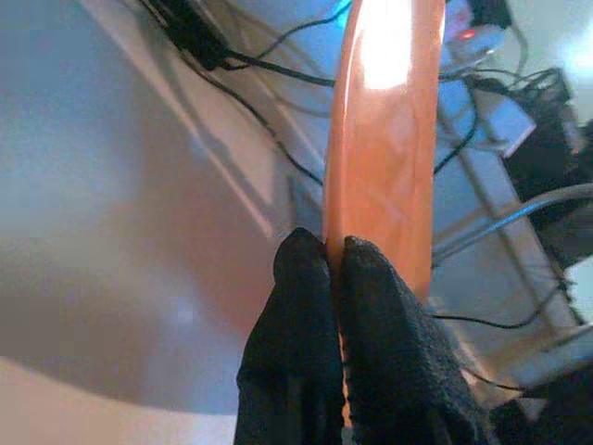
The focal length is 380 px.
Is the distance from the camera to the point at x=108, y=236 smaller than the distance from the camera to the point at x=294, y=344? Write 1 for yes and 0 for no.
0

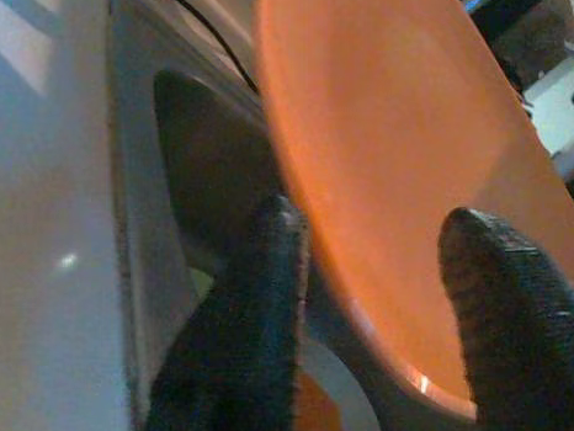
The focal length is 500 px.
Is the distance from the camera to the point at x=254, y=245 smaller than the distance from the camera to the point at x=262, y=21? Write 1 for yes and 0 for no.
1

